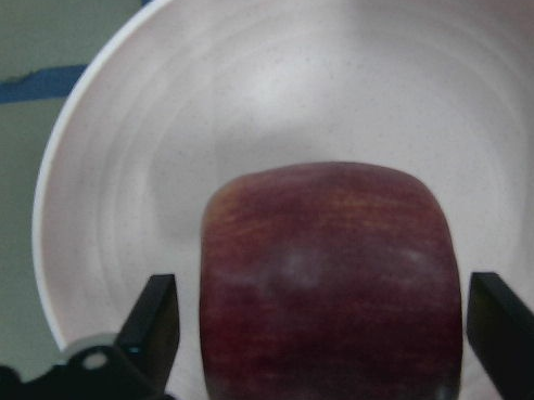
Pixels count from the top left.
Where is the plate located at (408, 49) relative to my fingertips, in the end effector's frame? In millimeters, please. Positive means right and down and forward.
27, -74, 18

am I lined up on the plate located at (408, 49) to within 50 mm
No.

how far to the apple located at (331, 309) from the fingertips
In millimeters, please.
50

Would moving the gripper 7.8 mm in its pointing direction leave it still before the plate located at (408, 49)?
Yes.

